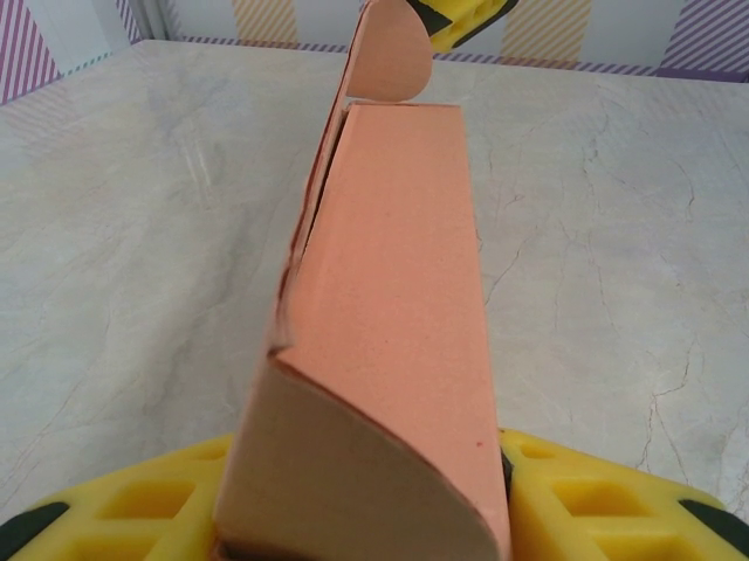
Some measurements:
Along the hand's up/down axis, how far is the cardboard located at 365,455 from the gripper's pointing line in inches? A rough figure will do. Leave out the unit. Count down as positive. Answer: -1
